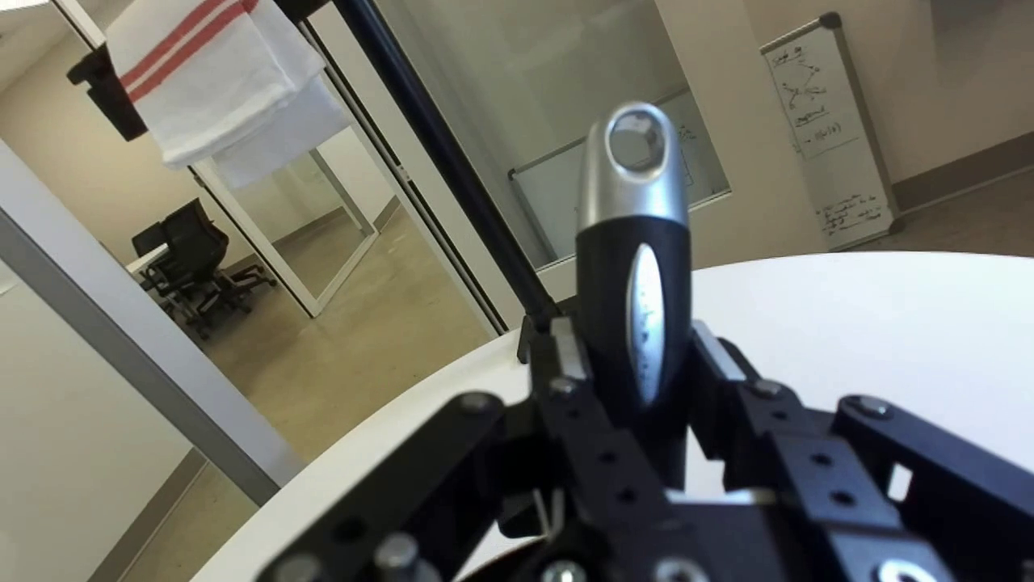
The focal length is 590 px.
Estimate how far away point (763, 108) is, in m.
1.477
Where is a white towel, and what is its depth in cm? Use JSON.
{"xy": [216, 63], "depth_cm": 48.8}
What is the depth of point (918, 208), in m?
1.701
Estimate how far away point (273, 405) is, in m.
2.862
